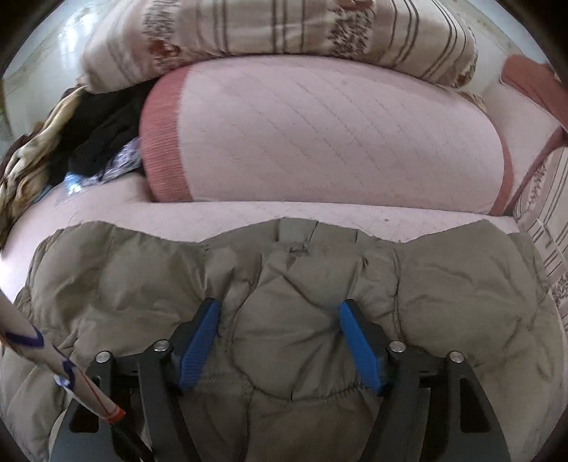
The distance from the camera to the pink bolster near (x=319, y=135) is 274 millimetres.
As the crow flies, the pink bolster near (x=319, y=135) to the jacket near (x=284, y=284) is 235 millimetres.
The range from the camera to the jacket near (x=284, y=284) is 126 millimetres.
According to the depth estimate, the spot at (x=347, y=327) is 101 millimetres from the camera.
